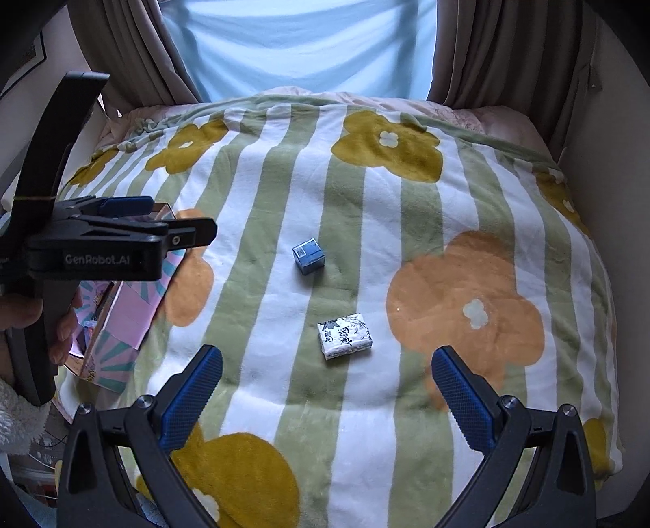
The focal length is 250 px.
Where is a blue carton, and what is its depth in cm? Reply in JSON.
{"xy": [310, 257], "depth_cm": 35.3}
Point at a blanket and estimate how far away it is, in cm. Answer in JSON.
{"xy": [452, 235], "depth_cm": 35.8}
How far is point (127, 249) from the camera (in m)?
0.100
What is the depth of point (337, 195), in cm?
41.3
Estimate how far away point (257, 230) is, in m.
0.415
